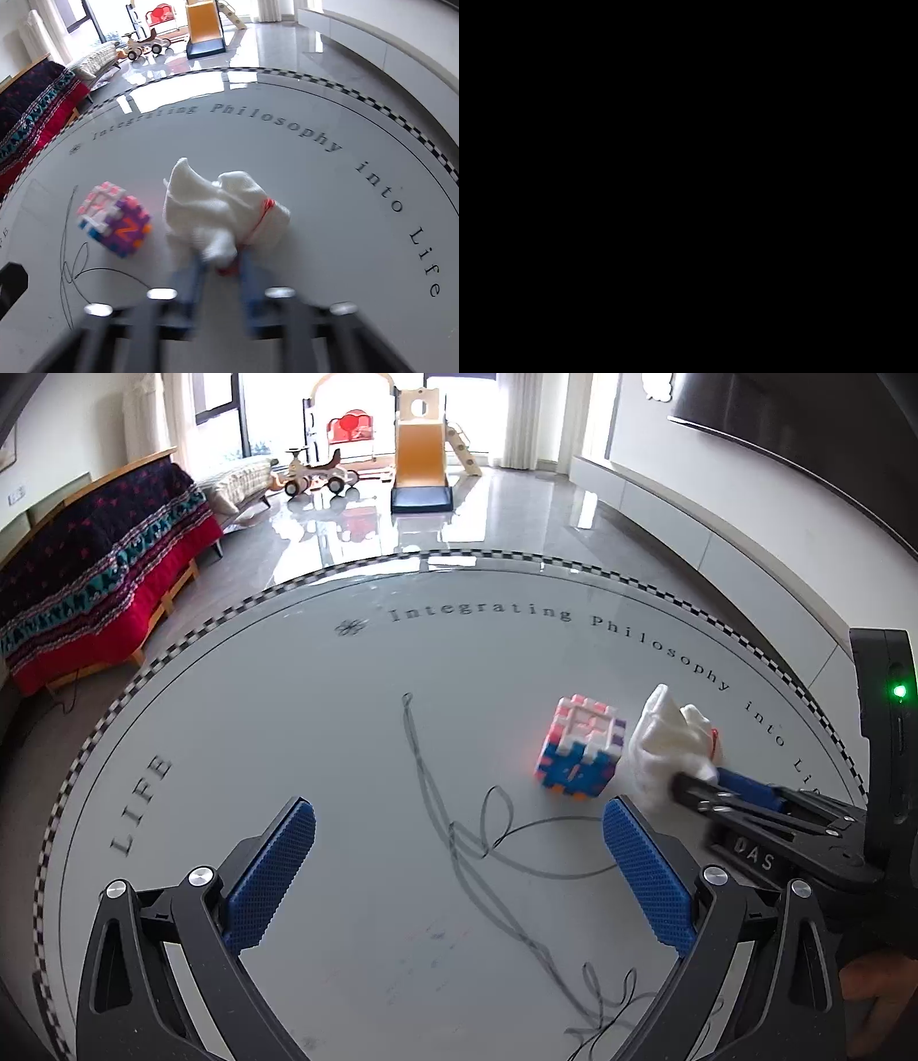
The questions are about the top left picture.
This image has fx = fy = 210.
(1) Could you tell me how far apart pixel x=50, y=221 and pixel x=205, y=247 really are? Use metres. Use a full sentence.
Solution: Pixel x=50, y=221 and pixel x=205, y=247 sit about 0.198 metres from each other.
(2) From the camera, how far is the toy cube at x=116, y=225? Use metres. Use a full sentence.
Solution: The toy cube at x=116, y=225 appears at a camera distance of 0.116 metres.
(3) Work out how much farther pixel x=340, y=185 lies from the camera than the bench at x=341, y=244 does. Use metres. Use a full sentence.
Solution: The difference in camera distance, pixel x=340, y=185 minus the bench at x=341, y=244, is 0.026 metres.
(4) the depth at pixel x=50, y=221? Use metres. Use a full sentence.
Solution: Looking through the camera, pixel x=50, y=221 is about 0.170 metres away.
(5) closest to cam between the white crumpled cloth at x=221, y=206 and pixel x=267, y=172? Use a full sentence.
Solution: Looking at the white crumpled cloth at x=221, y=206 and pixel x=267, y=172, what sits nearer the lens is the white crumpled cloth at x=221, y=206.
